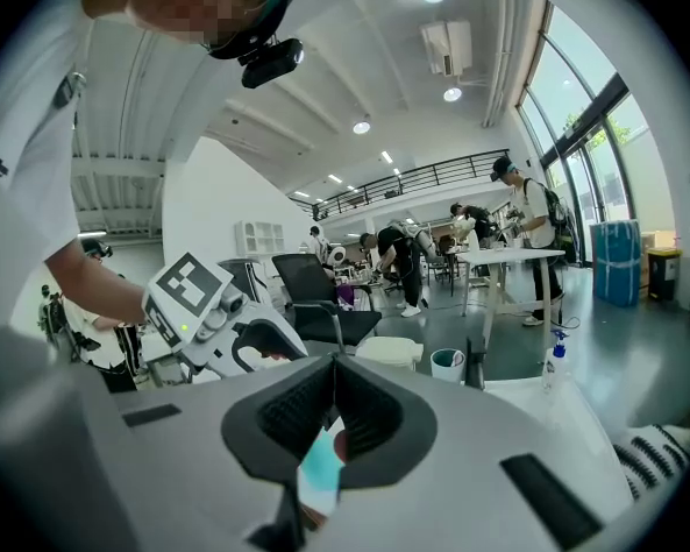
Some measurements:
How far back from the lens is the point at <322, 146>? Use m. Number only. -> 6.032
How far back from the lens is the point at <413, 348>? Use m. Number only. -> 0.762
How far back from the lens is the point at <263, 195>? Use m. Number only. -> 3.418
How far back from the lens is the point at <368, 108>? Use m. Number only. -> 4.481
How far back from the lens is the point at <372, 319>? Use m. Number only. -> 1.174
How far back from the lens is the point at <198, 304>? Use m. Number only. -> 0.139
